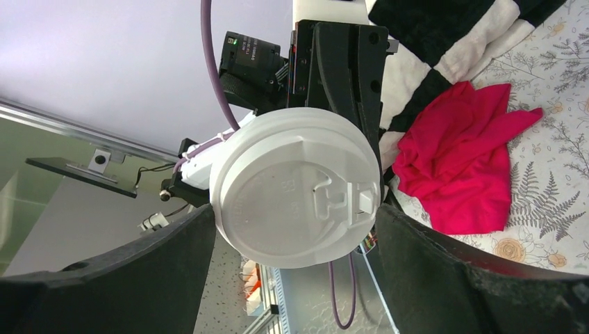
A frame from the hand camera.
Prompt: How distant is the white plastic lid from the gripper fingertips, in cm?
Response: 2.2 cm.

